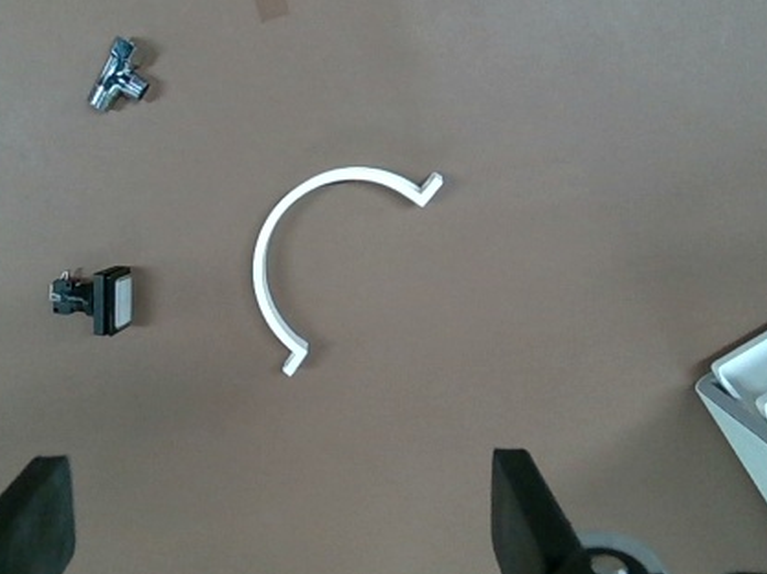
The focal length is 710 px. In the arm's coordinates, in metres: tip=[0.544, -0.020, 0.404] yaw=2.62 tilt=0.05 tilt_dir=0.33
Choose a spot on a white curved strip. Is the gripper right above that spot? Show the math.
White curved strip: pixel (421, 195)
Going straight down, the gripper lands at: (334, 212)
Error right in the picture ≈ 0.068 m
Error up in the picture ≈ 0.015 m
Picture right, in the arm's axes = (cos(yaw), sin(yaw)) = (cos(2.62), sin(2.62)) = (-0.867, 0.498)
Picture up, in the arm's axes = (-sin(yaw), cos(yaw)) = (-0.498, -0.867)
Move = error right · picture right + error up · picture up = 0.068 · (-0.867, 0.498) + 0.015 · (-0.498, -0.867) = (-0.066, 0.021) m
Target = tip + move = (0.544, -0.020) + (-0.066, 0.021) = (0.478, 0.001) m
Distance to move = √((-0.066)² + 0.021²) = 0.069 m
Lined up (within 0.02 m)? 0.069 ≥ 0.02, so no
